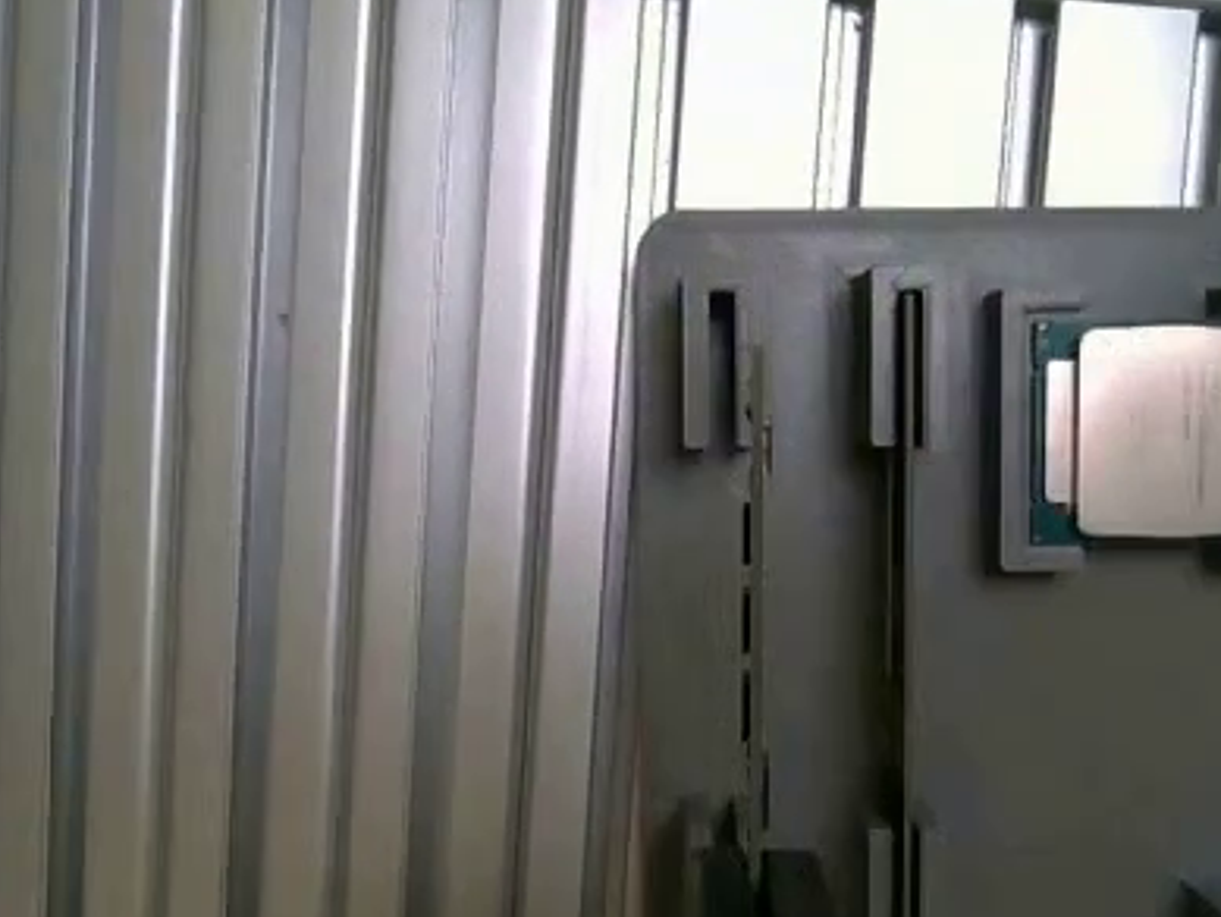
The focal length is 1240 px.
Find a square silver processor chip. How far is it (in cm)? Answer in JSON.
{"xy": [1172, 397], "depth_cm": 24.5}
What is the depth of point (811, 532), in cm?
26.0
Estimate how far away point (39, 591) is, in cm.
26.7
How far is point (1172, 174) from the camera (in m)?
0.26
